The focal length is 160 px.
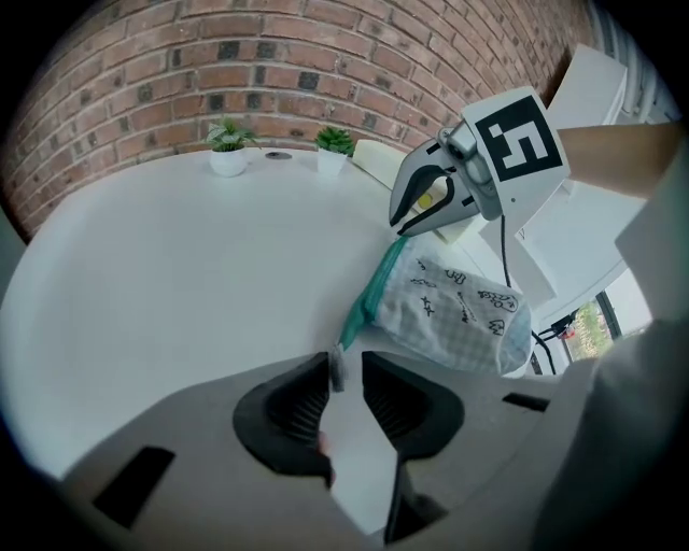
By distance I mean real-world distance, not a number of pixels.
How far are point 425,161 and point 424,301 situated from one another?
0.457 ft

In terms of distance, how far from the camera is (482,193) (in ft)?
0.37

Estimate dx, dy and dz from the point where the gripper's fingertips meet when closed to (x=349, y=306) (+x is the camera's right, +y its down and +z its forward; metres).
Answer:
(-0.005, -0.026, 0.028)

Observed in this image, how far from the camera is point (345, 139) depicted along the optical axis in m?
0.24

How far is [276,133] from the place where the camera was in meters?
0.31

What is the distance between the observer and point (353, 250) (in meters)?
0.18

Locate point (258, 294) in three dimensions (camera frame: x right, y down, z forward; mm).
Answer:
(-69, 16, 120)

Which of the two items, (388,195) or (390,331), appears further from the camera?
(388,195)

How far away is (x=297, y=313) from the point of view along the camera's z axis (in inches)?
4.76

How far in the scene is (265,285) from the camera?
0.414 feet

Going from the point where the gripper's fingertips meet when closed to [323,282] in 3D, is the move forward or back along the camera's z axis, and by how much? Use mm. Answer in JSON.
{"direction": "forward", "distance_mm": 35}

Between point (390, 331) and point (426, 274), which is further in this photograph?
point (426, 274)

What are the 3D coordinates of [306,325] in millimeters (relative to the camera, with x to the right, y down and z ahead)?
(-30, 39, 118)

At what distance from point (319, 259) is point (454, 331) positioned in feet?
0.45

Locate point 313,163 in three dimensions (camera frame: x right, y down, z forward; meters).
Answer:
(-0.071, -0.245, 0.314)

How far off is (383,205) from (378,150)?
0.16 metres

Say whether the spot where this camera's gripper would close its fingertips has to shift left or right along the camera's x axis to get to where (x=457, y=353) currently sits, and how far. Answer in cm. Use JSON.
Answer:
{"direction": "right", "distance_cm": 7.8}

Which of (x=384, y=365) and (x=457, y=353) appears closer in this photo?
(x=384, y=365)

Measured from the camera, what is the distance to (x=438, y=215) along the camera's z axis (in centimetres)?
15.7

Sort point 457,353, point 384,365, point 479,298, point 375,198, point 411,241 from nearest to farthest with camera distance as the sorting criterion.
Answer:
1. point 384,365
2. point 457,353
3. point 479,298
4. point 411,241
5. point 375,198

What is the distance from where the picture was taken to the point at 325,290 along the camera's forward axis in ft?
0.46

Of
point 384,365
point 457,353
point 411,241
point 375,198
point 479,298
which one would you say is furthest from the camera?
point 375,198

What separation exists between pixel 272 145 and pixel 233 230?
33.7cm

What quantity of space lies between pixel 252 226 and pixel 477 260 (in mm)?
381

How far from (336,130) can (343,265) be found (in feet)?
0.82

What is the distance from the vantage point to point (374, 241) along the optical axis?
20.0 cm

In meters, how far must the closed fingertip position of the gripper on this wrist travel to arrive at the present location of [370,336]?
0.02
